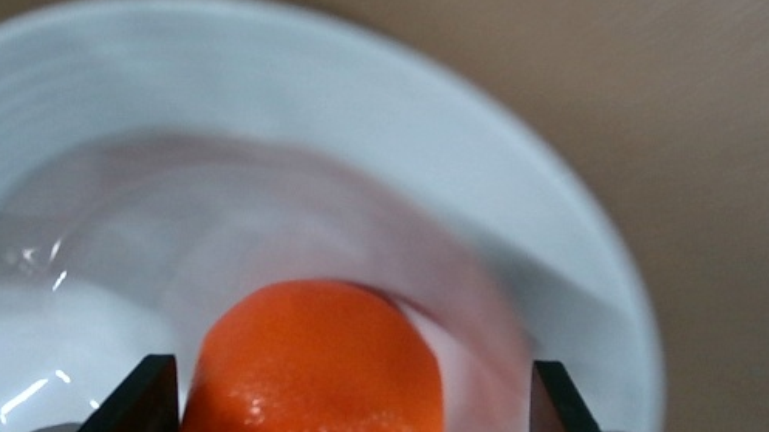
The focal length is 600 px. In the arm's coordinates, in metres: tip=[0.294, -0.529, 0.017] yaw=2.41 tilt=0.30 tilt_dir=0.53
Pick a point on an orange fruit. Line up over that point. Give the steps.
Orange fruit: at (308, 408)
Where the gripper would land: (355, 393)
Offset right in the image ≈ -0.005 m
Offset up in the image ≈ 0.021 m, ignoring height (the point only appears below the landing spot because of the viewpoint)
Image right, in the arm's axes = (cos(yaw), sin(yaw)) = (cos(2.41), sin(2.41)) = (-0.744, 0.668)
Image up, in the arm's axes = (-sin(yaw), cos(yaw)) = (-0.668, -0.744)
Move = offset right · image right + offset up · image up = -0.005 · (-0.744, 0.668) + 0.021 · (-0.668, -0.744) = (-0.010, -0.019) m
New position = tip + move = (0.294, -0.529) + (-0.010, -0.019) = (0.284, -0.548) m
Distance to move = √((-0.010)² + (-0.019)²) = 0.021 m
Lined up to begin with (within 0.02 m)? 0.021 ≥ 0.02, so no
